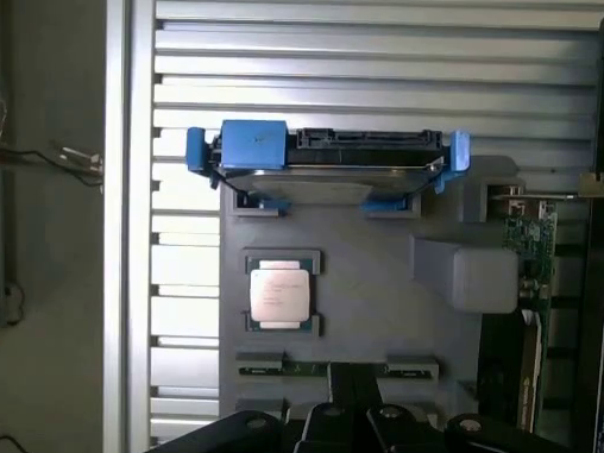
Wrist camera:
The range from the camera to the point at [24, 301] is 47.6 inches.
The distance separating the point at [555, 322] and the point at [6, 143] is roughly 50.4 inches.
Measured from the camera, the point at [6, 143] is 46.4 inches away.
